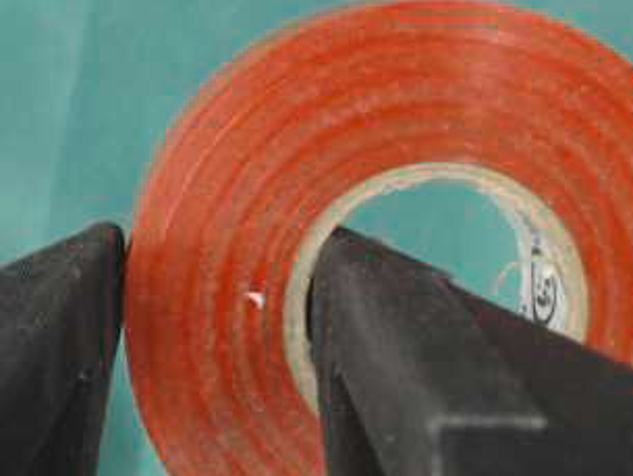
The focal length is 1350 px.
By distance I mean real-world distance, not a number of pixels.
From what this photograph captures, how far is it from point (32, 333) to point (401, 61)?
2.02 inches

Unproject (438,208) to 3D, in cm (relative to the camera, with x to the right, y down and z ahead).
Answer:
(3.1, -0.7, 34.9)

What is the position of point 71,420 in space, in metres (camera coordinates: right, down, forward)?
(-0.024, 0.018, 0.134)

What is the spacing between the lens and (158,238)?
0.142 m

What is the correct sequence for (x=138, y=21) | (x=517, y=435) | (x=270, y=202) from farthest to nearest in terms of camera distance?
(x=138, y=21)
(x=270, y=202)
(x=517, y=435)

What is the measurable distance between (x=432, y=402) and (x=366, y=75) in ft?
0.177

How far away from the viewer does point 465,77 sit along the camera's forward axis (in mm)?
143

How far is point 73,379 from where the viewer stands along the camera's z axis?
0.134m

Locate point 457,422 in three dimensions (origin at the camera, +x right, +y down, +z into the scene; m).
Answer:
(0.009, 0.012, 0.092)

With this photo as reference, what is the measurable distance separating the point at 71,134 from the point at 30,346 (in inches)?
9.04

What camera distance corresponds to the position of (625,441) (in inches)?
3.49

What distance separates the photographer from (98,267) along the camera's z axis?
0.462 feet

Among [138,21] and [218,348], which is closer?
[218,348]

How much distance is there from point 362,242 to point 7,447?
0.177ft

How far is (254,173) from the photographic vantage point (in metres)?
0.141

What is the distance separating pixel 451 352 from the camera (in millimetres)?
107

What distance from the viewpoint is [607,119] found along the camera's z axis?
147mm

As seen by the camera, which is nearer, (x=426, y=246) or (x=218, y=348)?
(x=218, y=348)

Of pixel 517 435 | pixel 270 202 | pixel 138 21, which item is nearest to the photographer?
pixel 517 435

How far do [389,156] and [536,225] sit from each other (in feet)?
0.061

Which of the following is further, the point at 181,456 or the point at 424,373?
the point at 181,456

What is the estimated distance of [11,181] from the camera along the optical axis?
334mm

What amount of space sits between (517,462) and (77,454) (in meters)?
0.065
